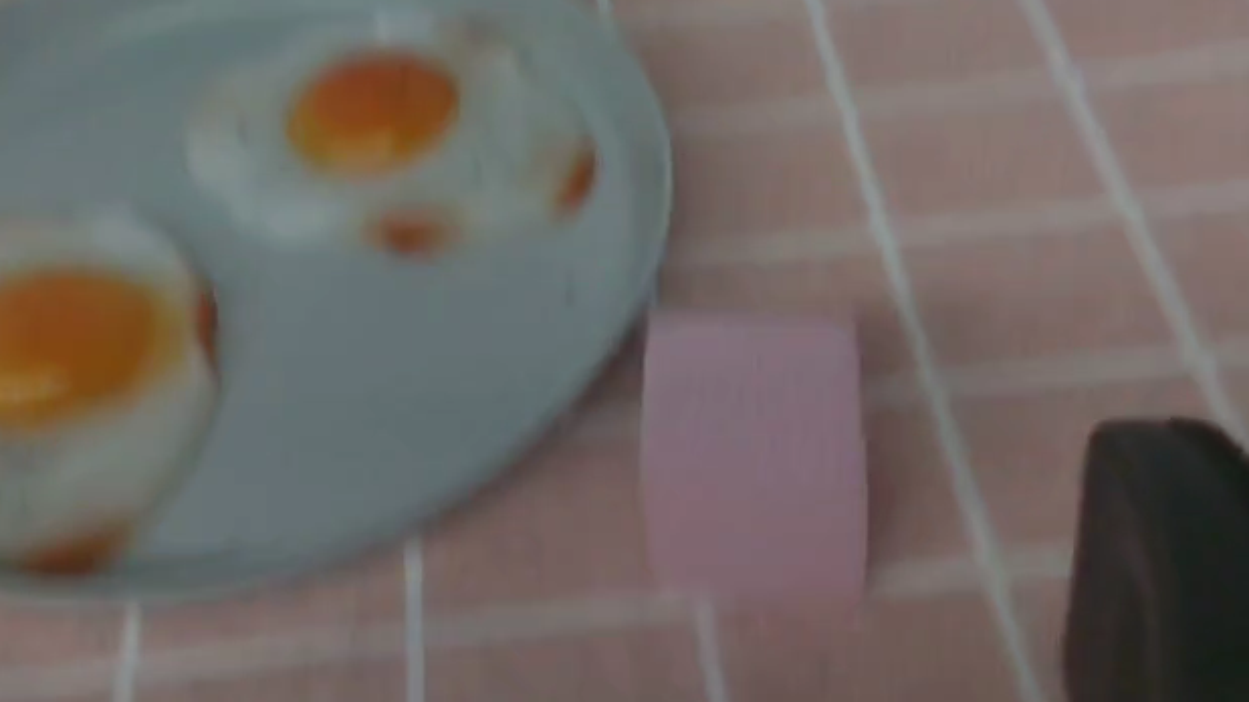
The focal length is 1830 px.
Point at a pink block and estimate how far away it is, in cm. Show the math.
Location: (757, 466)
Edges: (753, 319), (753, 594)
Apparent size = 594 − 319 = 275 px
Real size ≈ 4.4 cm
Depth = focal length × real size / apparent size = 1830 × 4.4 / 275 = 29.3 cm
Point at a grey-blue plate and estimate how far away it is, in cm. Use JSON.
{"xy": [406, 370], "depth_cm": 34.4}
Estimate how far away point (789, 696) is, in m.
0.287
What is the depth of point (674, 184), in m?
0.379
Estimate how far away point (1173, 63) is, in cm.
39.2
